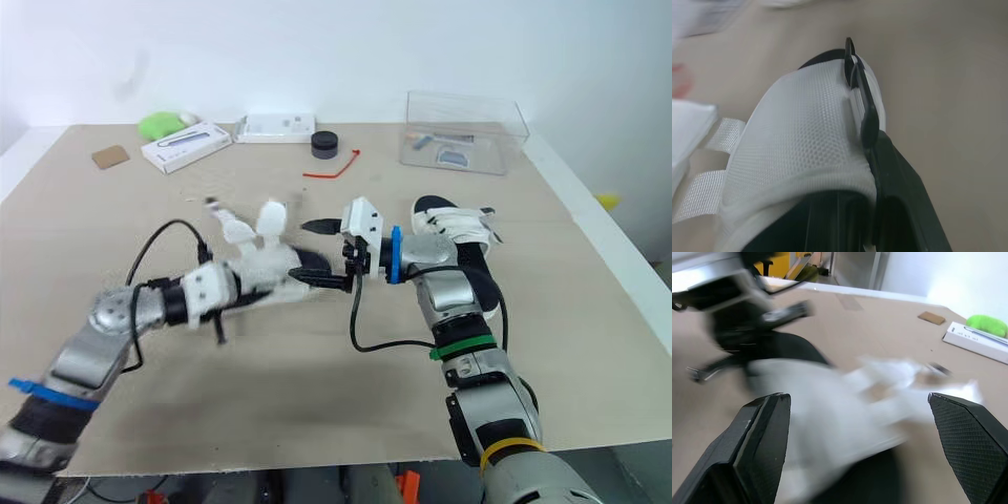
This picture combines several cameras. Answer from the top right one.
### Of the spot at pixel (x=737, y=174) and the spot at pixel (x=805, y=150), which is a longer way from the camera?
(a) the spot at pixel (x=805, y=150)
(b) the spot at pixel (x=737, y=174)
b

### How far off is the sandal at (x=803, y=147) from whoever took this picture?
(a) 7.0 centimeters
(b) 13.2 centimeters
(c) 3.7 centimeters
a

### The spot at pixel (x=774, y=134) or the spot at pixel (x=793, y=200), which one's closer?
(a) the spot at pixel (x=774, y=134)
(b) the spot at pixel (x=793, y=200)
b

